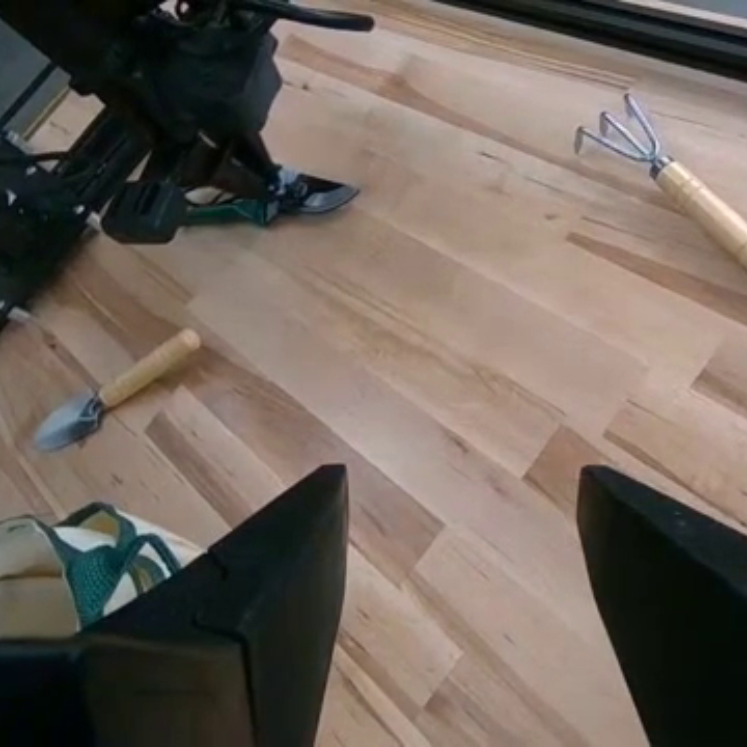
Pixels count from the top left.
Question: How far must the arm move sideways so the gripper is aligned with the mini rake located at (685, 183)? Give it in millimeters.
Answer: Right by 141 millimeters

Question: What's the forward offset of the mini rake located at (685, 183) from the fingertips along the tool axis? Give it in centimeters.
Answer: About 28.7 centimeters

